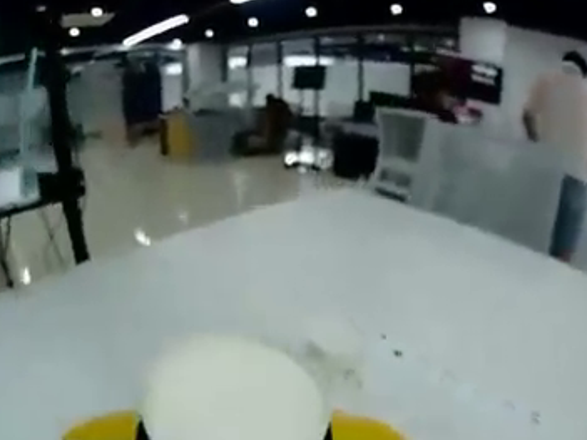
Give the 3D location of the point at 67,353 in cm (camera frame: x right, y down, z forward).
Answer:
(-27.1, 16.1, 34.6)

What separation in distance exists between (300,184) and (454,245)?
12.142 feet

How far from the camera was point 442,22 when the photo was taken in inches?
176.37

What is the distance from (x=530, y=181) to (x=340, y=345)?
813 mm

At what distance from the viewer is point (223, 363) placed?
0.097 meters

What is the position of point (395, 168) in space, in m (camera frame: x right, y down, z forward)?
(0.630, -0.322, 2.112)

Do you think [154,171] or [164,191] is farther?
[154,171]

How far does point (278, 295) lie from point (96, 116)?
6319 millimetres

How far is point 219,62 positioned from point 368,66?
8.511ft

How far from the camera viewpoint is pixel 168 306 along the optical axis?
0.467m

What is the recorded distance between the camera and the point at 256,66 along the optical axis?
600.8cm

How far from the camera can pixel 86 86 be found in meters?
5.193

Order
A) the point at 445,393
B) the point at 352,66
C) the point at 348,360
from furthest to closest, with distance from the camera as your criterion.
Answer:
the point at 352,66
the point at 445,393
the point at 348,360

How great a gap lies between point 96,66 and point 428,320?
6579mm

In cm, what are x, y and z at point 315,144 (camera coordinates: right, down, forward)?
(37.5, -122.1, 570.9)

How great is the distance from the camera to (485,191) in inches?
34.74

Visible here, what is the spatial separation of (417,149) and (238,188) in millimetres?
2684

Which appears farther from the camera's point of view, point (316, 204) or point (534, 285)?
point (316, 204)

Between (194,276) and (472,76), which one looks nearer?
(194,276)

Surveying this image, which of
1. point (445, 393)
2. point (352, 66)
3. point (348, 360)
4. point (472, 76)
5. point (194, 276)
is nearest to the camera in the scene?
point (348, 360)

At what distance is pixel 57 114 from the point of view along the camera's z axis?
0.562 metres

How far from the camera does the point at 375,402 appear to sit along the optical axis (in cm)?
33.1

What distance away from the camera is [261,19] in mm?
5727
